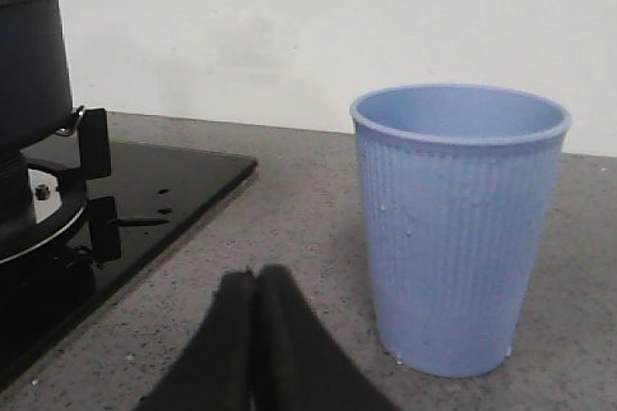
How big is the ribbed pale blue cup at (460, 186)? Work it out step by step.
Physical span ≈ 12.2 cm
Edge pixels: (460, 84), (460, 375)
Span in the image = 375 - 84 = 291 px
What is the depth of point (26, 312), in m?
0.301
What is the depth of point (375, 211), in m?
0.244
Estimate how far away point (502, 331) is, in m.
0.249
